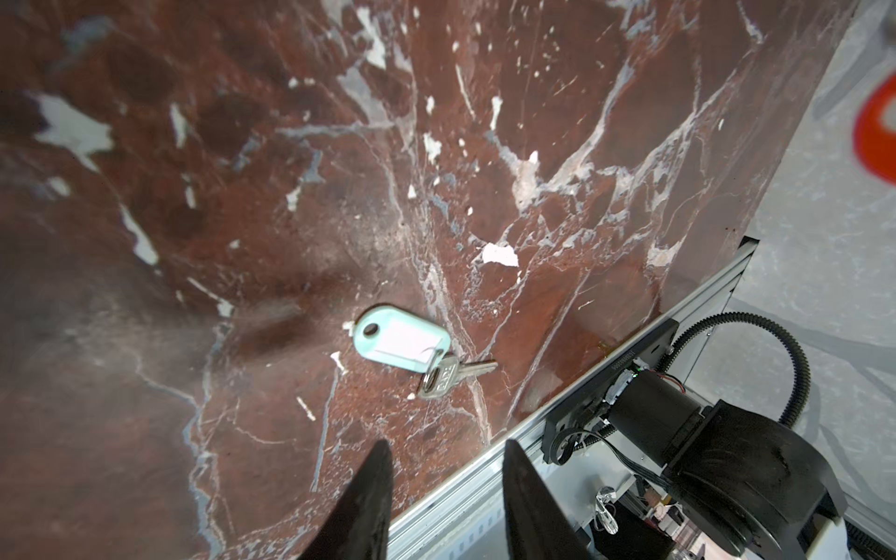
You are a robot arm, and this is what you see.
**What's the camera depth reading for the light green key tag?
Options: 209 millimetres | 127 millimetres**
127 millimetres

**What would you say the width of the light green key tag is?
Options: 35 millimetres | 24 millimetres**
24 millimetres

